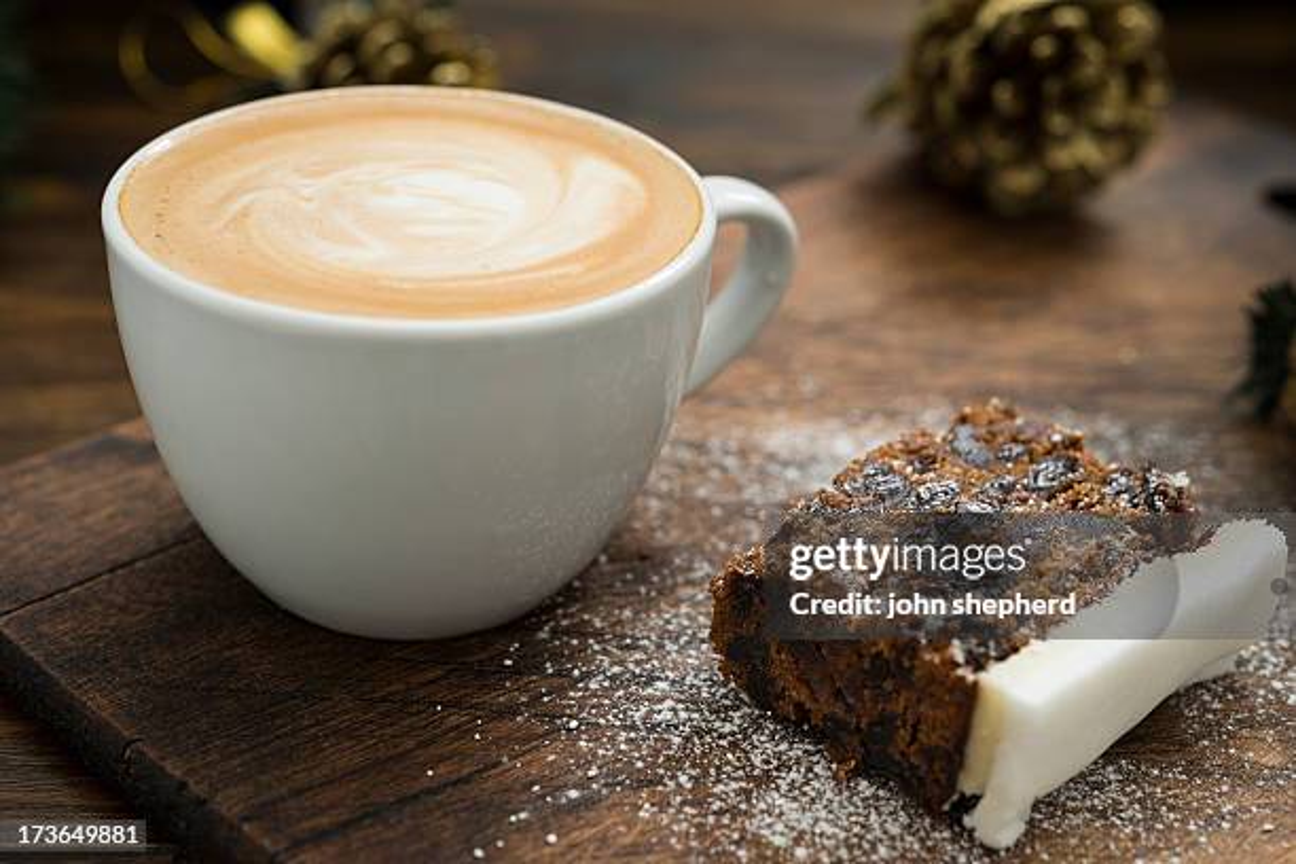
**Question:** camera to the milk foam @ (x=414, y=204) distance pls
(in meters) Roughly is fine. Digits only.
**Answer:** 0.43

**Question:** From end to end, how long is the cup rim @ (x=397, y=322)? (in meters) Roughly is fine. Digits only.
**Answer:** 0.09

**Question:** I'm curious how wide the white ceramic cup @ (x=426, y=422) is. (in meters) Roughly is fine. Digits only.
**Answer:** 0.10

